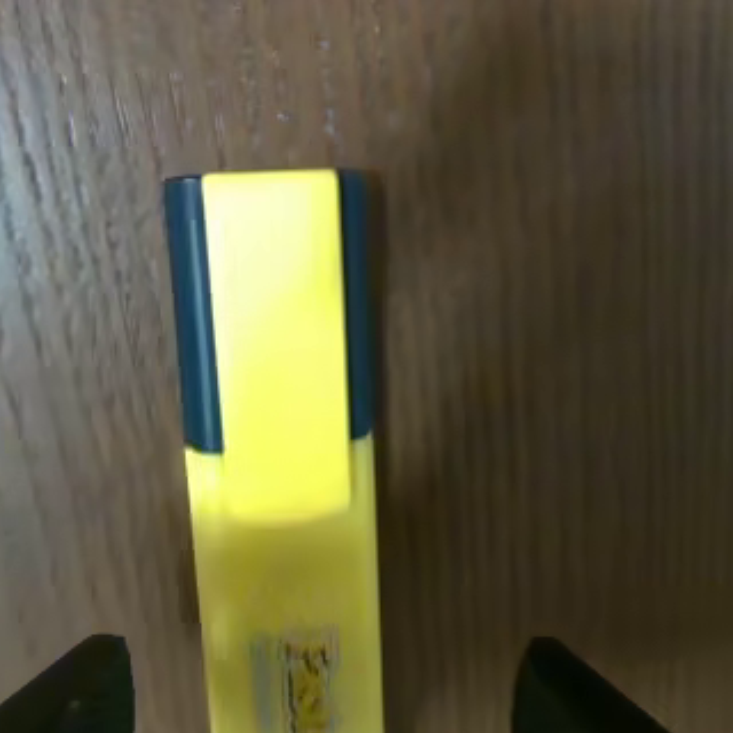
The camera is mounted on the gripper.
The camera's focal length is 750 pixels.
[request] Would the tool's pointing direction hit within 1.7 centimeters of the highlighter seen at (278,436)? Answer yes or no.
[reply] no
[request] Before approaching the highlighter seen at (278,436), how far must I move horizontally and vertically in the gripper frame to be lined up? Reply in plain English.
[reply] It's 0.4 centimeters left and 3.0 centimeters up.
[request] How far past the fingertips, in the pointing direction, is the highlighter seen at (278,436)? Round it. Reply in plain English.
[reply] Something like 1 centimeter.
